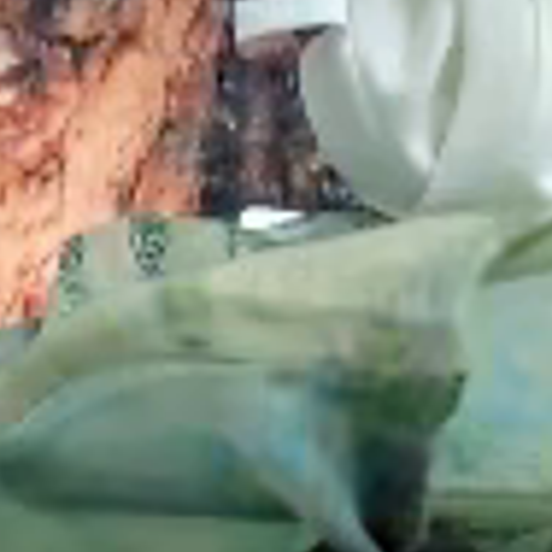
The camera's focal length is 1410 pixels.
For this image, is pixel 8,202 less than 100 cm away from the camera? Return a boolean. true
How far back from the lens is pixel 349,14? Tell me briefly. Its depth is about 49.7 cm.
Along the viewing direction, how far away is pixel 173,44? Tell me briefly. That's 52.8 cm.
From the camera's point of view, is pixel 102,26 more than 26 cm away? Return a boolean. true
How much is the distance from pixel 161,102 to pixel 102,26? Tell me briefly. approx 3.7 cm
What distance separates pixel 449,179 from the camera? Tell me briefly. It's roughly 50.2 cm from the lens.
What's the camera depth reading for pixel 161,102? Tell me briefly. Close to 51.9 cm.
